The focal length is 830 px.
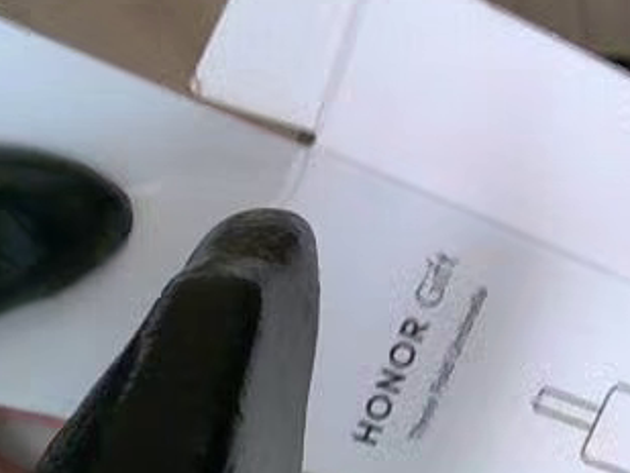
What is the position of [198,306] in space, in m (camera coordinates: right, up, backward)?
(-0.010, -0.006, -0.073)

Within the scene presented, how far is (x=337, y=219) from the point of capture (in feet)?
0.598

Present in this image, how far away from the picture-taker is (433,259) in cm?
18.6

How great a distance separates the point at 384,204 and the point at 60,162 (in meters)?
0.067

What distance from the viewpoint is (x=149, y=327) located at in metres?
0.072

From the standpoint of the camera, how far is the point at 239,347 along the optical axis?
6.8 centimetres

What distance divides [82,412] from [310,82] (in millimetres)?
121

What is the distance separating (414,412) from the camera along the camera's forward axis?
7.60 inches

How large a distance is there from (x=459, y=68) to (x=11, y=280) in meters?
0.101

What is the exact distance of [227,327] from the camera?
7.0 centimetres

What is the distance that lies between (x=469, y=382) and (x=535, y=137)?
6.0 cm

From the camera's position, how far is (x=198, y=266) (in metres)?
0.080

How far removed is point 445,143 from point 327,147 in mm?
26

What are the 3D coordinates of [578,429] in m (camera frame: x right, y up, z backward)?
(0.065, -0.048, -0.197)

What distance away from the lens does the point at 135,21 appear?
0.589 m

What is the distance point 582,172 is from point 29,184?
0.387 feet

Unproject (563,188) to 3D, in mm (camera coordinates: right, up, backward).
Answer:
(58, 11, -187)

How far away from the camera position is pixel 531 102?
7.19 inches
